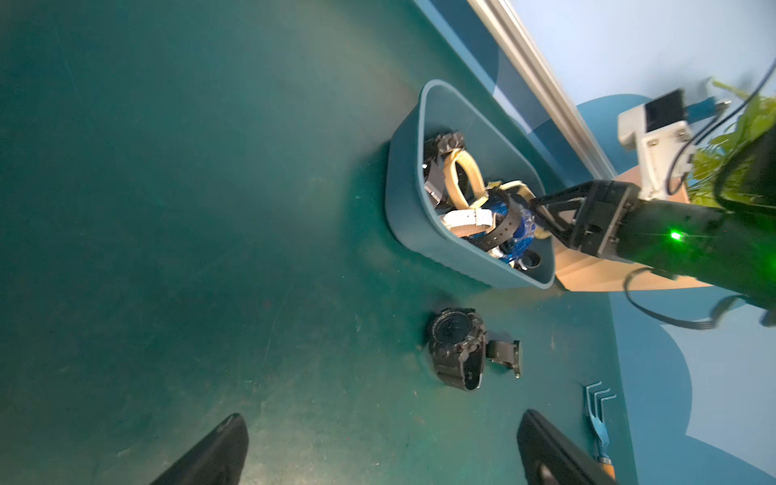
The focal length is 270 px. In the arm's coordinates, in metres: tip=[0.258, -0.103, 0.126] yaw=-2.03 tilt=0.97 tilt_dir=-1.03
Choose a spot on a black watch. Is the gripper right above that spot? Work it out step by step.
Black watch: pixel (455, 353)
Where the gripper would land: (279, 377)
Offset right in the image ~ 0.138 m
Offset up in the image ~ 0.012 m
Image right, in the arm's axes = (cos(yaw), sin(yaw)) = (cos(-2.03), sin(-2.03)) = (-0.443, -0.896)
Image up, in the arm's axes = (-sin(yaw), cos(yaw)) = (0.896, -0.443)
Move = offset right * image right + offset up * image up = 0.138 * (-0.443, -0.896) + 0.012 * (0.896, -0.443) = (-0.050, -0.129) m
Target = tip + move = (0.258, -0.103) + (-0.050, -0.129) = (0.208, -0.232) m
Length of the move = sqrt((-0.050)**2 + (-0.129)**2) = 0.138 m
Lined up (within 0.02 m)? 0.138 >= 0.02, so no
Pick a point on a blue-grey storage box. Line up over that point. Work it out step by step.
Blue-grey storage box: pixel (403, 201)
Where the gripper would land: (279, 377)
Offset right in the image ~ 0.081 m
Offset up in the image ~ 0.132 m
Image right, in the arm's axes = (cos(yaw), sin(yaw)) = (cos(-2.03), sin(-2.03)) = (-0.443, -0.896)
Image up, in the arm's axes = (-sin(yaw), cos(yaw)) = (0.896, -0.443)
Move = offset right * image right + offset up * image up = 0.081 * (-0.443, -0.896) + 0.132 * (0.896, -0.443) = (0.082, -0.131) m
Target = tip + move = (0.258, -0.103) + (0.082, -0.131) = (0.340, -0.234) m
Length of the move = sqrt(0.082**2 + (-0.131)**2) = 0.155 m
Lined up before the move (within 0.02 m)? 0.155 >= 0.02, so no
